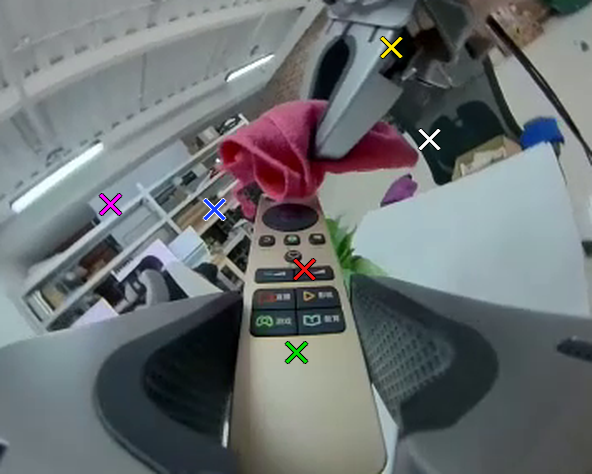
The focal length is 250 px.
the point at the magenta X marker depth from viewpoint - 374.2 cm.
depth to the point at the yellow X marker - 10.8 cm.
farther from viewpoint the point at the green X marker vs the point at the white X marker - The point at the white X marker.
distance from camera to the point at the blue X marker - 320.9 cm.
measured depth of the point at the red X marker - 9.4 cm.
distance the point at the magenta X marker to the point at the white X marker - 465.6 cm.
